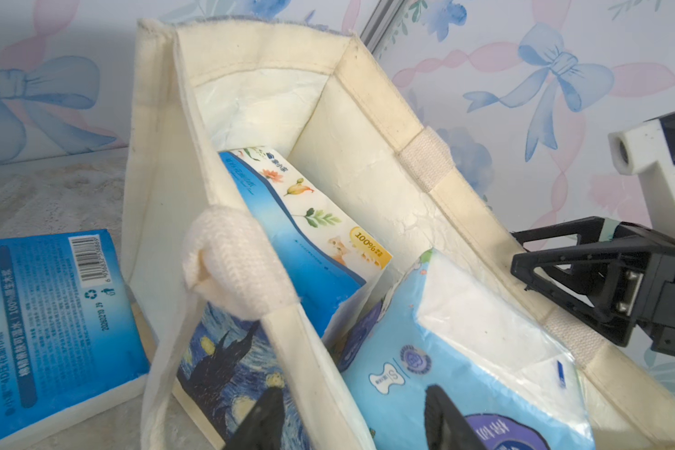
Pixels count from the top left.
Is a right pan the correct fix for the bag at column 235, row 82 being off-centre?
no
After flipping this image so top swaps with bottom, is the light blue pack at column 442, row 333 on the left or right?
right
